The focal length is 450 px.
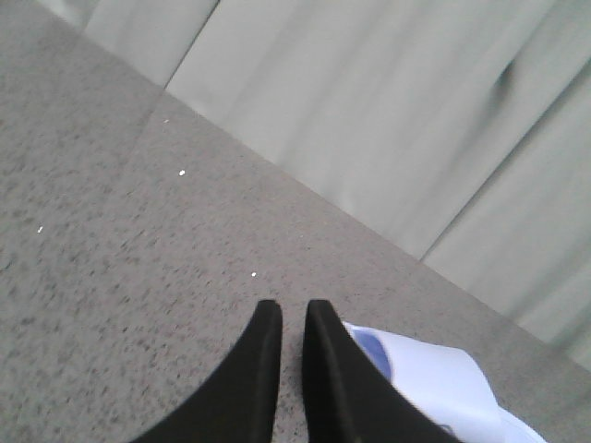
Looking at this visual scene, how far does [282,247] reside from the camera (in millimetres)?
440

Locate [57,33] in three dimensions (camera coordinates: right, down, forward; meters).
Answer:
(-0.275, -0.196, 0.530)

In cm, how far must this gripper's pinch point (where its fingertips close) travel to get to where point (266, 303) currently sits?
1.4

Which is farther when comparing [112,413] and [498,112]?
[498,112]

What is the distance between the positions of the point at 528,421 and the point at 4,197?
49.8 cm

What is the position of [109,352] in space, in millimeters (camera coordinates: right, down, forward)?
(-94, 75, 230)

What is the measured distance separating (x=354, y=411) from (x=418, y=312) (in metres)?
0.47

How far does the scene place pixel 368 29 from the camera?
56.8 centimetres

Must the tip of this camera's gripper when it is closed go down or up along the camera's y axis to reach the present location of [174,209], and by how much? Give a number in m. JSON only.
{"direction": "up", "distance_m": 0.028}

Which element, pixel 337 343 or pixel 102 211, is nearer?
pixel 337 343

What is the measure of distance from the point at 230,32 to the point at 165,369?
0.44m

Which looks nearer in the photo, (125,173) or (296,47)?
(125,173)

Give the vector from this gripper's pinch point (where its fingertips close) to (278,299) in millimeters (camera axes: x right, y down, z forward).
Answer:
(-14, 44, 246)

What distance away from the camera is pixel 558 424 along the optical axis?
1.632 feet

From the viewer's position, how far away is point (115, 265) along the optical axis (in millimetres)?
282

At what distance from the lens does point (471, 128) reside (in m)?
0.61

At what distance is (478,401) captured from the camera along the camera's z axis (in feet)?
0.99

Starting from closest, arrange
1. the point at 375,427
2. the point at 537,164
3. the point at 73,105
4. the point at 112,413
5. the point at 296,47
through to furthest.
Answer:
the point at 375,427
the point at 112,413
the point at 73,105
the point at 296,47
the point at 537,164

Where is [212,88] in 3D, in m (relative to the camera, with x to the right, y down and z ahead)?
(-0.109, -0.151, 0.596)

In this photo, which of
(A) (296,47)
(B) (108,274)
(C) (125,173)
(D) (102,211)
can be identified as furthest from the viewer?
(A) (296,47)

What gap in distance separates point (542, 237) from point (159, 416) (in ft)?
2.04

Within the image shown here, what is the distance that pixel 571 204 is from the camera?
648 mm

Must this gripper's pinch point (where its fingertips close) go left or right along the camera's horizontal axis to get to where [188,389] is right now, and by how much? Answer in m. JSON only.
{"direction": "left", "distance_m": 0.056}

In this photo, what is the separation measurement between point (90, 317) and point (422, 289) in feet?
1.45

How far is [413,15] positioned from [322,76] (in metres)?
0.13

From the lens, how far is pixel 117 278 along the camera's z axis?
0.27 meters

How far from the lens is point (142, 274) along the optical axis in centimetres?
29.0
